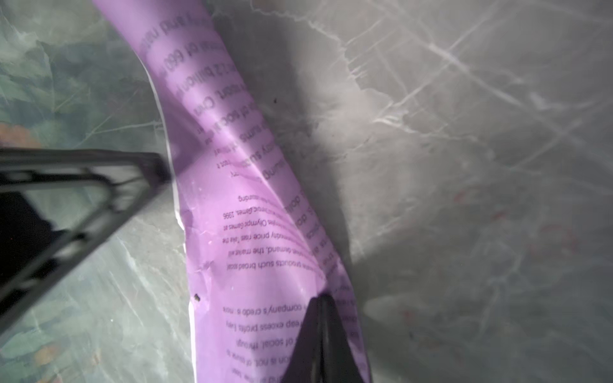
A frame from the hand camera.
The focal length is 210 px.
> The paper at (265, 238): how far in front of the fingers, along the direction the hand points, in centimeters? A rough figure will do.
1 centimeter
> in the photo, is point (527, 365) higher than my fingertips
no
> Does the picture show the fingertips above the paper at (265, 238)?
no
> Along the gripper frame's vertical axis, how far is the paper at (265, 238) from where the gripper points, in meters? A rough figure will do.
0.03 meters up
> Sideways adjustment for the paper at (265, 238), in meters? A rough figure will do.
0.02 meters to the left
